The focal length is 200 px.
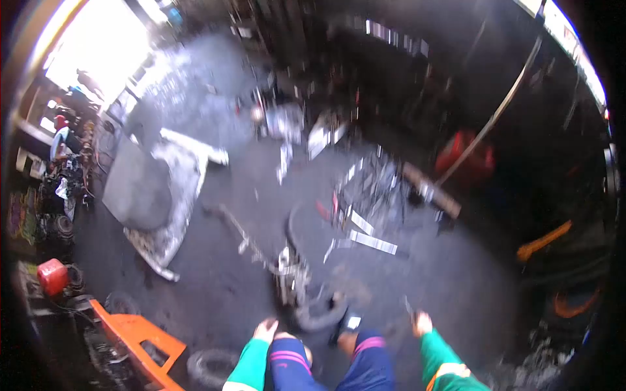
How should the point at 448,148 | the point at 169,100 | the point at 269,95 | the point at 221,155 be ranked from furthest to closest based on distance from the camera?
the point at 169,100 > the point at 269,95 > the point at 221,155 > the point at 448,148

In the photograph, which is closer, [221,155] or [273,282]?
[273,282]

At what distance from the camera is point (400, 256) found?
1163mm

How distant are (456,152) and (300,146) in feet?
3.38

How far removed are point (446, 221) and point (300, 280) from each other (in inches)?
39.97

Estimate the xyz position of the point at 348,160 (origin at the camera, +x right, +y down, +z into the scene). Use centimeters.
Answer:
(24.5, -23.2, 129.6)

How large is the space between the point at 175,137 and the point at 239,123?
533 millimetres

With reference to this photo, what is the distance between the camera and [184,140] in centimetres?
122.0

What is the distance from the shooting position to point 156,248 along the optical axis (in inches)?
41.37

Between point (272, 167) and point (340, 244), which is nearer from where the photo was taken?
point (340, 244)

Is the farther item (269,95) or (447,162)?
(269,95)

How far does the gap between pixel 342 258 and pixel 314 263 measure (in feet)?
0.57

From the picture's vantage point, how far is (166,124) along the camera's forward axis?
5.567ft

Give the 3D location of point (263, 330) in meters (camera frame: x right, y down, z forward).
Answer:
(-0.167, 0.464, 0.573)

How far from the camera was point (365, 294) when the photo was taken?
43.54 inches

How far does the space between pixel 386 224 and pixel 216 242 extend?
3.489ft

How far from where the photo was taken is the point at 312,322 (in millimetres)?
960

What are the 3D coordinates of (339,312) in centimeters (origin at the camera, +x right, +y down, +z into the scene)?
(16.8, 69.0, 104.8)

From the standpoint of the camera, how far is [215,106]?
154.7 cm

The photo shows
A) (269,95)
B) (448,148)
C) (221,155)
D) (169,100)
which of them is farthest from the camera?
(169,100)

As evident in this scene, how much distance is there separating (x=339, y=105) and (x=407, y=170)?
0.67 m

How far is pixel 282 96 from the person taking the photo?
1.44m

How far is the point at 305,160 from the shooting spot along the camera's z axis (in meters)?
1.33
